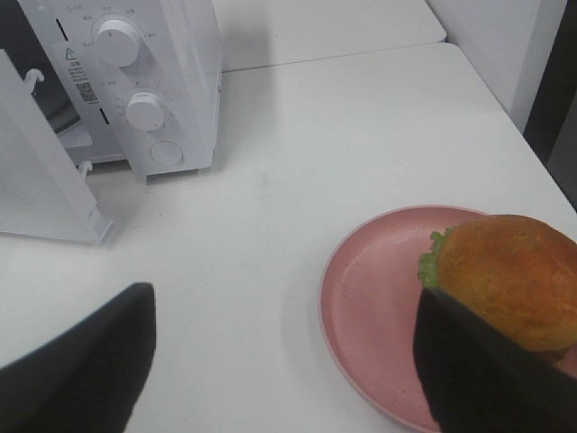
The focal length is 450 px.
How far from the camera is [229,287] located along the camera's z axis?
16.68 inches

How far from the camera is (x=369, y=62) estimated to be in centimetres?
65.2

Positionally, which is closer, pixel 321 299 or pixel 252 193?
pixel 321 299

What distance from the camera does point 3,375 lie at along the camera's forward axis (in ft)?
0.240

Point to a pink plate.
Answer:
[370, 298]

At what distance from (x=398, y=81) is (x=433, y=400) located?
21.88 inches

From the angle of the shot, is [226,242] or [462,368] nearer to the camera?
[462,368]

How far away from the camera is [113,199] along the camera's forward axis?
1.732 ft

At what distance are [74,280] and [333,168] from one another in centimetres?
29.6

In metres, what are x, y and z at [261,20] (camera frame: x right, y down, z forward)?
(-0.047, -0.309, 0.780)

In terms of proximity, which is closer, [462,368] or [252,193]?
[462,368]

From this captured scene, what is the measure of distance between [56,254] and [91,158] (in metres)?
0.110

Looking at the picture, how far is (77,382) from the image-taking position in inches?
2.95

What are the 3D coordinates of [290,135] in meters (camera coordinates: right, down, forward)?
(0.002, -0.080, 0.564)

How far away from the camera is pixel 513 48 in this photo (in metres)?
0.518

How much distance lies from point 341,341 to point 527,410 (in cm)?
30.2

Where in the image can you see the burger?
[509,275]

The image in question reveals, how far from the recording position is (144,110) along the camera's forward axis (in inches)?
17.50

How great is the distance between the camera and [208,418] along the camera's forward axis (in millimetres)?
346
